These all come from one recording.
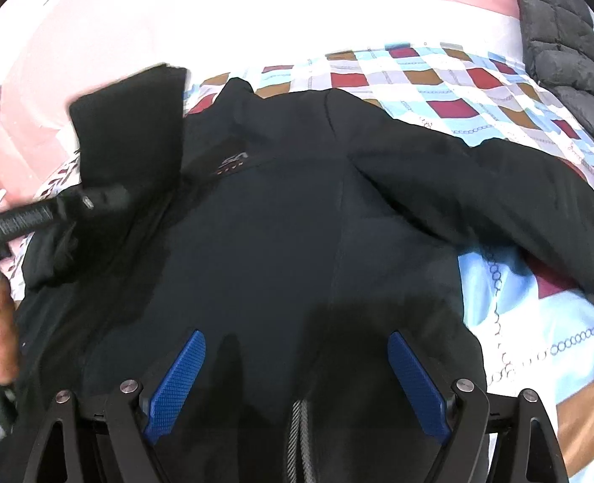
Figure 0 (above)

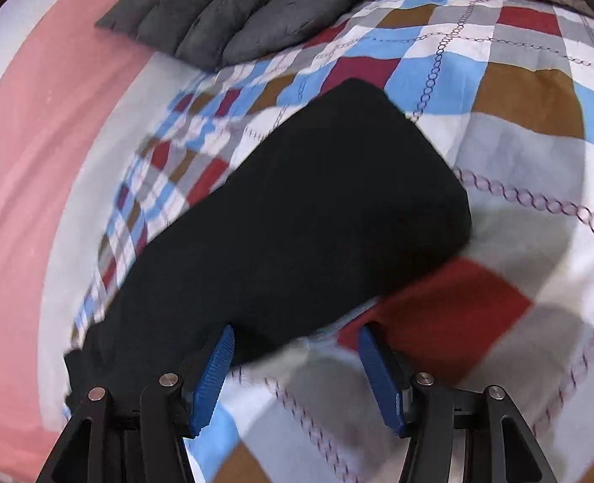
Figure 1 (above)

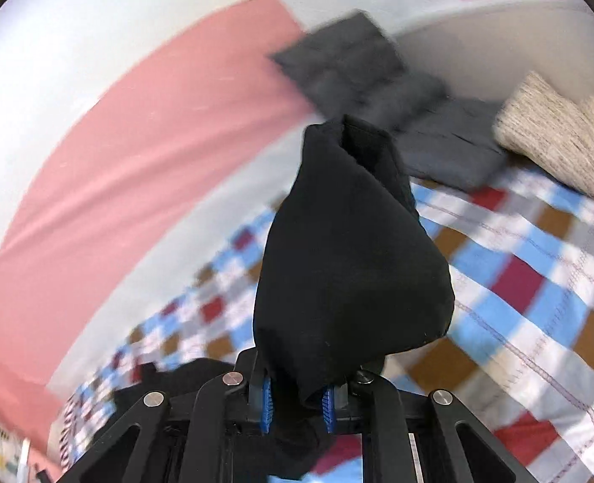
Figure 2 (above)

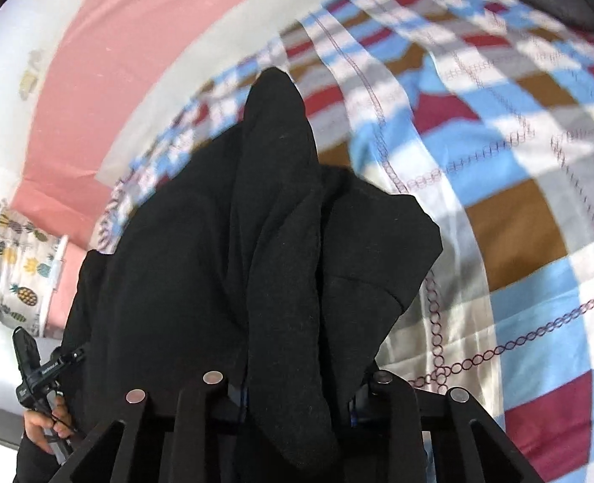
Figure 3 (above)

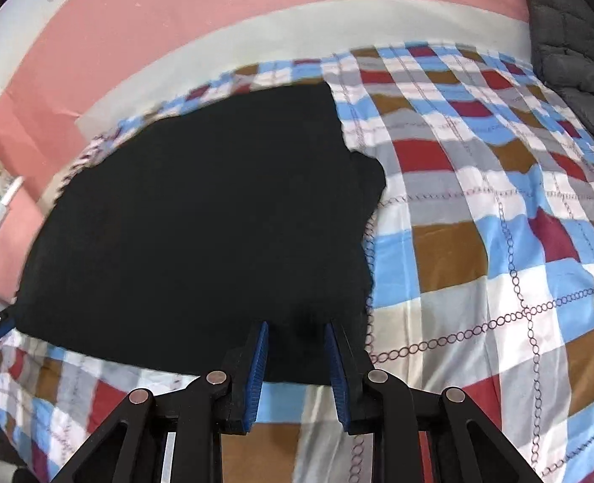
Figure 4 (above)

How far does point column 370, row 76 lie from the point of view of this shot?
Around 0.466 metres.
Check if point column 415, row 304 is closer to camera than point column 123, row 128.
Yes.
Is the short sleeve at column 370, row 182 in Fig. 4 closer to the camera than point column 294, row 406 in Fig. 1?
No.
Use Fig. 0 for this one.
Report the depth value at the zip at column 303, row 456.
Around 0.080 metres.
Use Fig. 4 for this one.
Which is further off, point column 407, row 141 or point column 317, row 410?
Point column 407, row 141.
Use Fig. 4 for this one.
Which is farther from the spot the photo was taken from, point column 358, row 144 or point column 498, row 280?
Point column 358, row 144.
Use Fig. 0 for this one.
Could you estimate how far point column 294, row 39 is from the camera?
Around 0.512 metres.
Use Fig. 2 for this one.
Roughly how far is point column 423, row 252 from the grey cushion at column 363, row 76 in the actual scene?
Around 0.780 metres.
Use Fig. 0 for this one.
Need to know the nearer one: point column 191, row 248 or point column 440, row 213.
Point column 440, row 213.
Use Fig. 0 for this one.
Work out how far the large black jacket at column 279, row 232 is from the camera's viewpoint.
Around 0.169 metres.
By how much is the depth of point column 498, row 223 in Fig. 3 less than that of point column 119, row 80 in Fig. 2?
0.343 metres.
